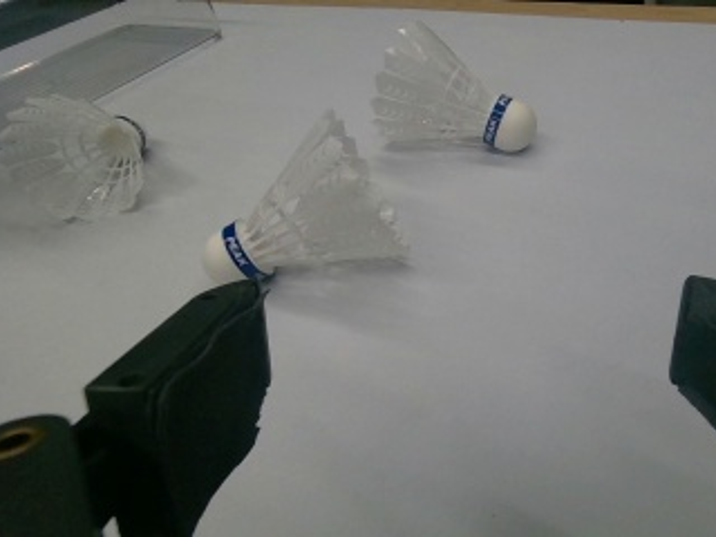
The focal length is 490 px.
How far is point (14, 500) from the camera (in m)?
0.05
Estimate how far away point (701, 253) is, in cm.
19.0
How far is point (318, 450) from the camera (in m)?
0.15
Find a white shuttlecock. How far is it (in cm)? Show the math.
Pixel: (72, 148)
Edges: (66, 218), (74, 102)
Apparent size = sqrt((74 - 66)^2 + (218 - 102)^2) = 116 px
Actual size: about 6.0 cm
Distance = focal length * actual size / apparent size = 490 * 6.0 / 116 = 25.3 cm
